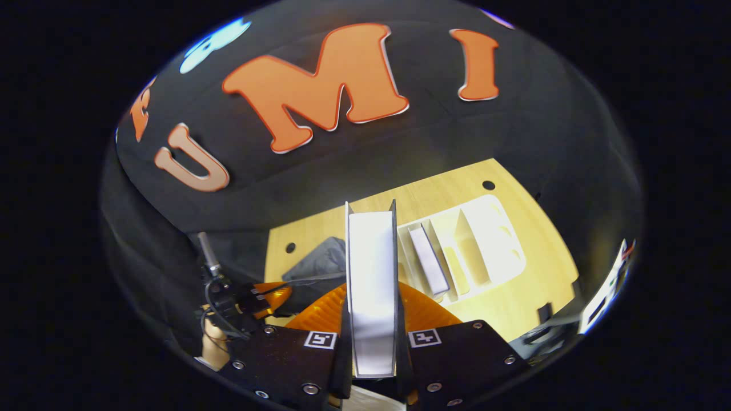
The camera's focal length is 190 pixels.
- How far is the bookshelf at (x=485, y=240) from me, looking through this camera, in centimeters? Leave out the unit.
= 35.8
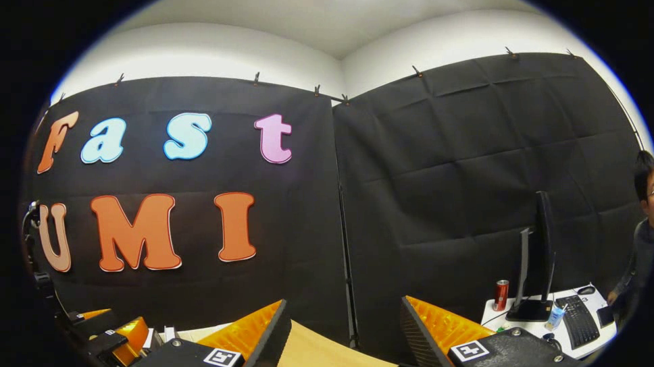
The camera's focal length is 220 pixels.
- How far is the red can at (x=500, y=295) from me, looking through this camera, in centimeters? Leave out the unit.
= 44.8
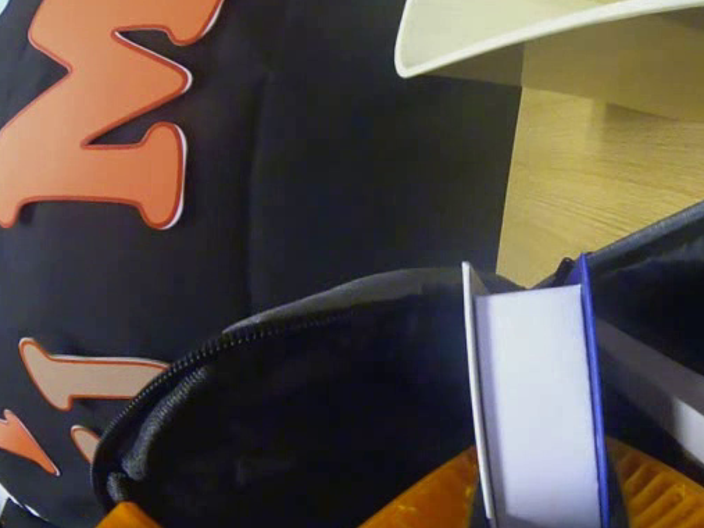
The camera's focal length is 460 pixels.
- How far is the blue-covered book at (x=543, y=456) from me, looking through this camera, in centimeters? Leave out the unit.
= 9.3
